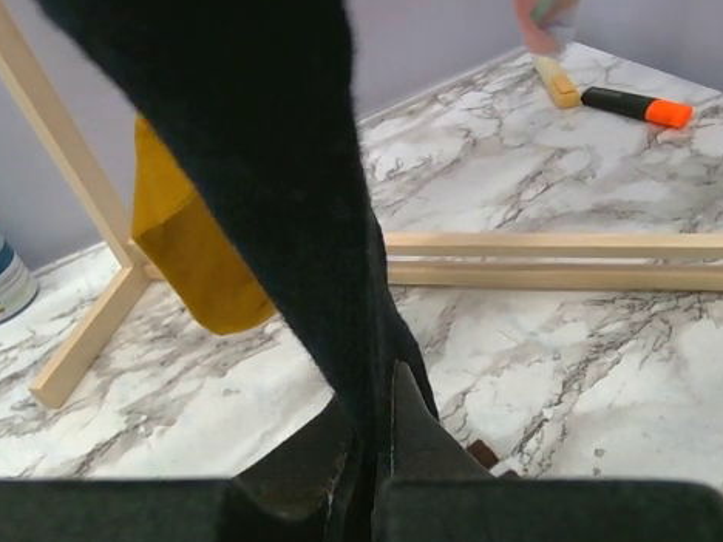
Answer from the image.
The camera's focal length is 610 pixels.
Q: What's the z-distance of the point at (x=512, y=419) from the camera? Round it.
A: 35 cm
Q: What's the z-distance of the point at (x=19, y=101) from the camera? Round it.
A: 42 cm
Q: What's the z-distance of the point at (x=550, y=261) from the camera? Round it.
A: 41 cm
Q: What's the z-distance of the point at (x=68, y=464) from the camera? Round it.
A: 40 cm
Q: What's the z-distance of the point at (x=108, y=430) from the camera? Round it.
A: 41 cm
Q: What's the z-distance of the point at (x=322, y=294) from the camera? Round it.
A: 7 cm
